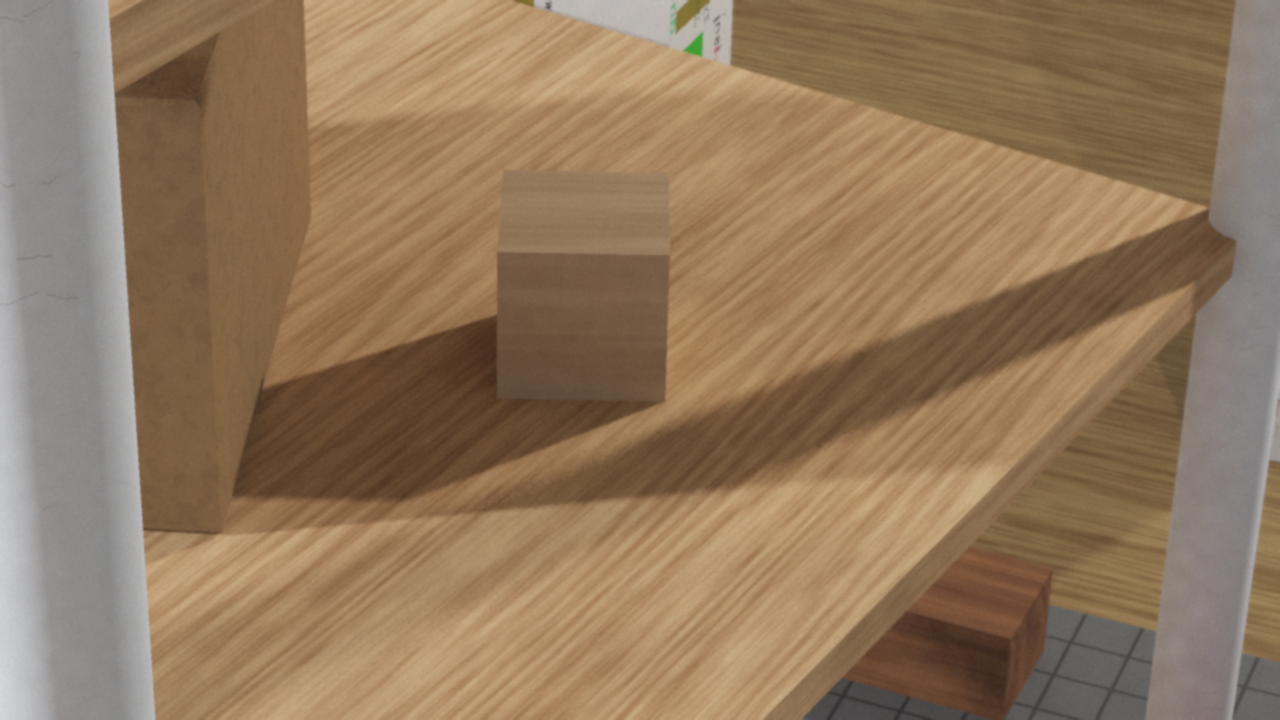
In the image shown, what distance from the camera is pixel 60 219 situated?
0.317 meters

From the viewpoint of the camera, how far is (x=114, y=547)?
1.114 feet

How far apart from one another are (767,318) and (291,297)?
88mm

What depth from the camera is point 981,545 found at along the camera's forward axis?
2472mm

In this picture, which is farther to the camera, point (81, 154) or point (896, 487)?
point (896, 487)

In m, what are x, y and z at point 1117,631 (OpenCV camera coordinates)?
(0.120, 0.068, 0.852)

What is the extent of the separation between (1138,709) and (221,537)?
1.088 ft

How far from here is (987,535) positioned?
97.78 inches

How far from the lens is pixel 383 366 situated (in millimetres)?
606

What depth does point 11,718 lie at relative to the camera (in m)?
0.348

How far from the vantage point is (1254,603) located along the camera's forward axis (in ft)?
7.933

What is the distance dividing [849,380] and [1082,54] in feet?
8.544

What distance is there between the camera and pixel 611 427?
1.936 feet

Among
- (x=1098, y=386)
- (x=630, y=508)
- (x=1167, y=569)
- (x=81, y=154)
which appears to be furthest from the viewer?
(x=1167, y=569)

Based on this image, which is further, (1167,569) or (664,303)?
(1167,569)

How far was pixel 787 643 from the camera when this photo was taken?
0.537 metres

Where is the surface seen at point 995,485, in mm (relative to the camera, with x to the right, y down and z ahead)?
(61, 21, 578)

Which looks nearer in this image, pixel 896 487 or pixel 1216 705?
pixel 896 487

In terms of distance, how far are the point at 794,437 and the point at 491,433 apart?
53mm

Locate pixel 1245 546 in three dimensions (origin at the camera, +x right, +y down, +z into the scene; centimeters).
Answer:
(12.3, 3.8, 69.0)

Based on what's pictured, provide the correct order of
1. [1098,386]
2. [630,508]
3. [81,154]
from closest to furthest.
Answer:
[81,154] < [630,508] < [1098,386]

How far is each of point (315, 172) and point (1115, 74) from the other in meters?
2.526

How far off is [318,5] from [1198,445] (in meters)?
0.210
